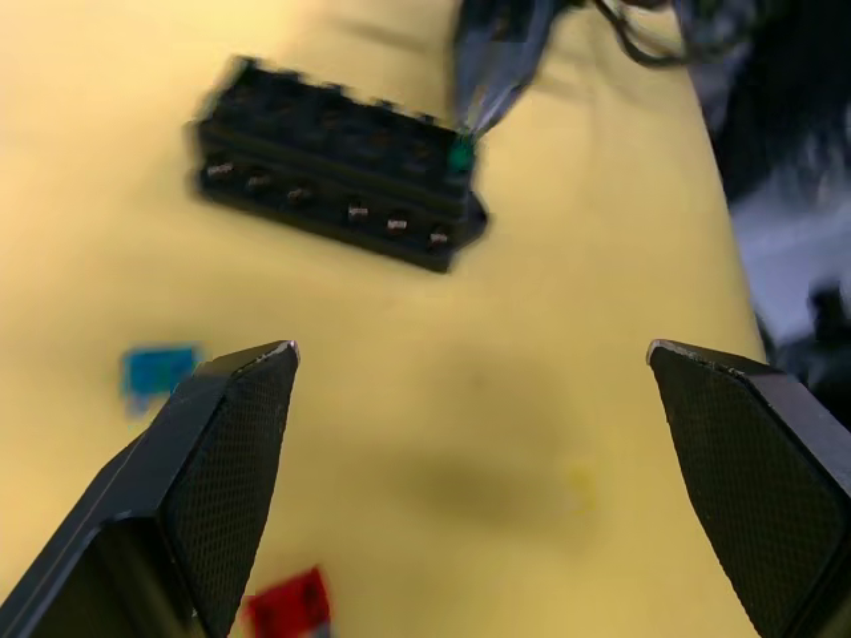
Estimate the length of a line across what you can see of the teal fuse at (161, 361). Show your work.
True span: about 2.1 cm
Opposite edges: (123, 391), (186, 343)
Span in the image = sqrt((186 - 123)^2 + (391 - 343)^2) = 79 px
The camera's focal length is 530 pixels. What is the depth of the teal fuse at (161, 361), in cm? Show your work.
Depth = focal length * true span / span in the image = 530 * 2.1 / 79 = 14.1 cm
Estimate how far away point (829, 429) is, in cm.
6.6
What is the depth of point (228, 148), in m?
0.171
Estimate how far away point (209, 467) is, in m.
0.065
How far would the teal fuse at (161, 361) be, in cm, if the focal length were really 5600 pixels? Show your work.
Depth = focal length * true span / span in the image = 5600 * 2.1 / 79 = 148.9 cm
